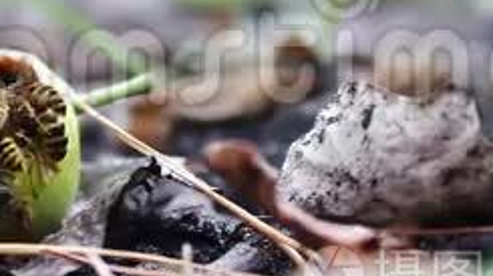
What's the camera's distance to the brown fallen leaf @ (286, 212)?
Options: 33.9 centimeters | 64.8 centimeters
33.9 centimeters
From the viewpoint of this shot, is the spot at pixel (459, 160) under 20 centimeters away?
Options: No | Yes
No
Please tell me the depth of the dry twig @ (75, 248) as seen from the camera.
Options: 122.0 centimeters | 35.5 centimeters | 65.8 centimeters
35.5 centimeters
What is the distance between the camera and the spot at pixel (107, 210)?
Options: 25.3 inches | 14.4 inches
14.4 inches
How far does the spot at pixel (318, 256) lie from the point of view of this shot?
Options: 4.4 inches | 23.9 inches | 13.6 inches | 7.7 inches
13.6 inches
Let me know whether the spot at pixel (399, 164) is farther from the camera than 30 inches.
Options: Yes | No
No
